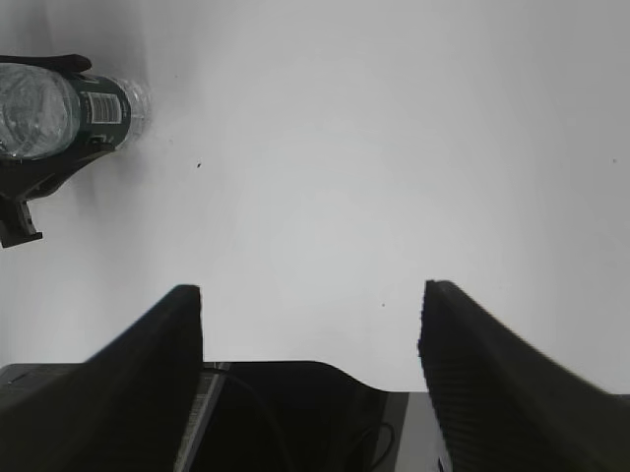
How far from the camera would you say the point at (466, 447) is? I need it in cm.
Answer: 9.3 cm.
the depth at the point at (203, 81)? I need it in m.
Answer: 0.383 m.
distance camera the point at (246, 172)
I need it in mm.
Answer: 385 mm.
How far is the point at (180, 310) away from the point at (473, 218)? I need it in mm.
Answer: 279 mm.
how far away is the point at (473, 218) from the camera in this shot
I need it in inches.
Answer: 13.5 in.
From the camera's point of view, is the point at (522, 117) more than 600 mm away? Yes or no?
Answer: No.
